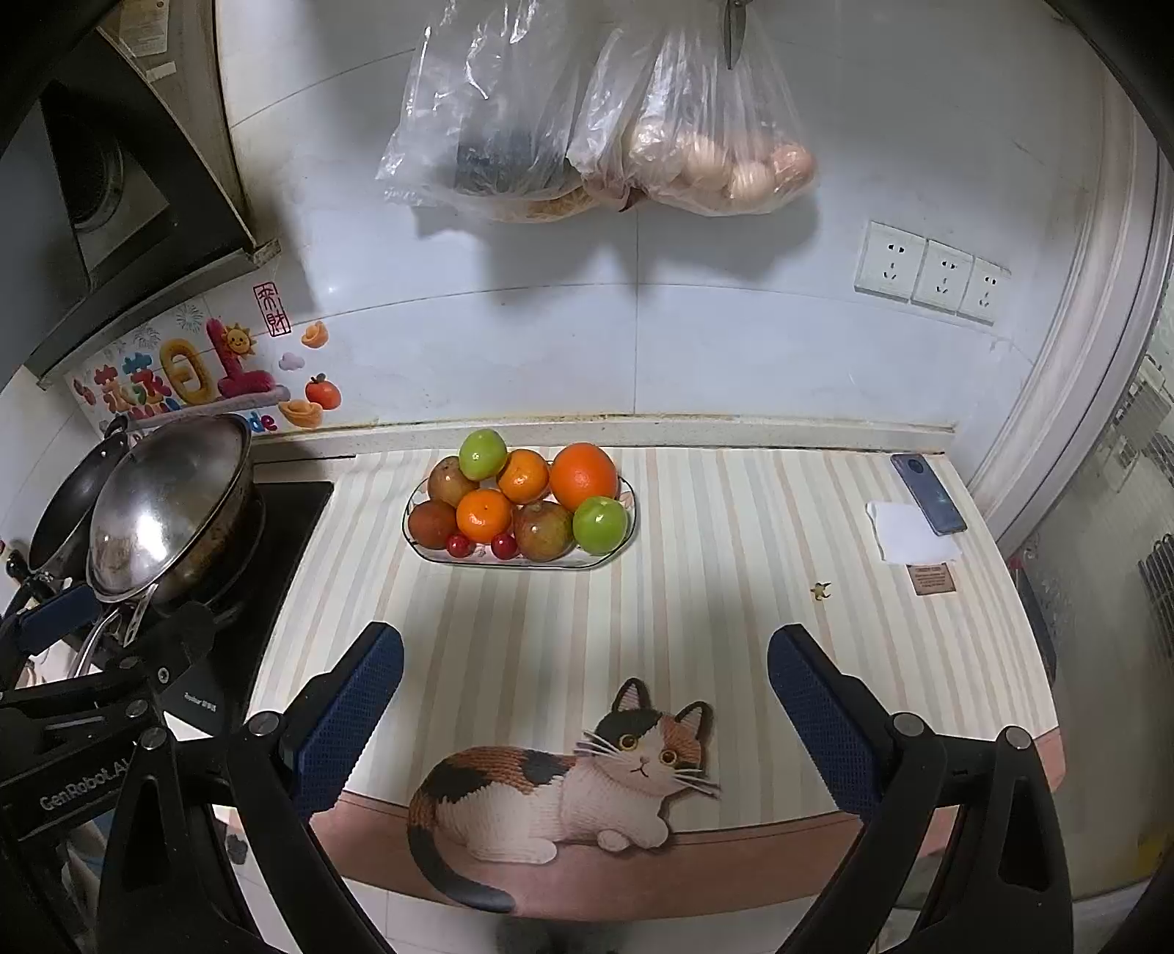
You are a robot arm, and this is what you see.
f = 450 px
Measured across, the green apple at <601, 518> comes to 0.054 m.
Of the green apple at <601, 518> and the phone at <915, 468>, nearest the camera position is the green apple.
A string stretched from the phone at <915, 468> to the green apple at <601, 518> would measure 0.513 m.
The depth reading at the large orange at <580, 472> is 0.492 m.
